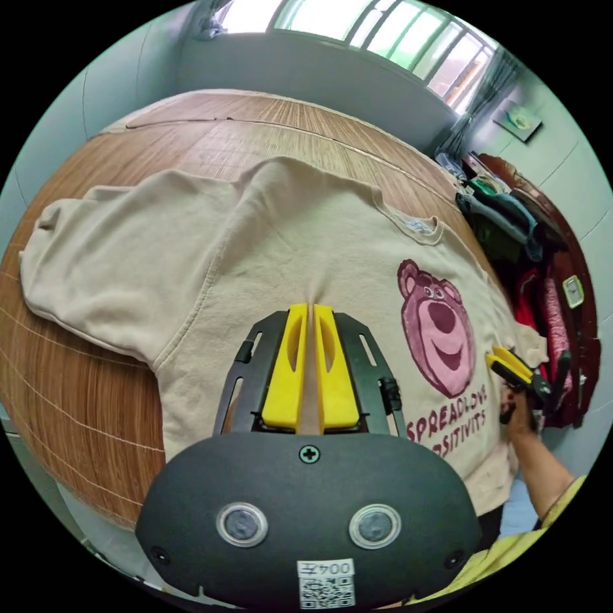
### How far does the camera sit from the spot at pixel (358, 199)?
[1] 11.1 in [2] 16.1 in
[1]

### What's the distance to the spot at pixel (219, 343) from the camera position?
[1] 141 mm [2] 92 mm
[1]

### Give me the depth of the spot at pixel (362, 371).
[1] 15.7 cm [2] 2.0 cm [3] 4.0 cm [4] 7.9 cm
[4]

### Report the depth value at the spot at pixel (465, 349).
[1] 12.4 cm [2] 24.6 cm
[2]

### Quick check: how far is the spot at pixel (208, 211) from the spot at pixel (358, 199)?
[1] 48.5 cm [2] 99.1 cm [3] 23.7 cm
[3]

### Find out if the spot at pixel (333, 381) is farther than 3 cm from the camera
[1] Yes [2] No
[1]

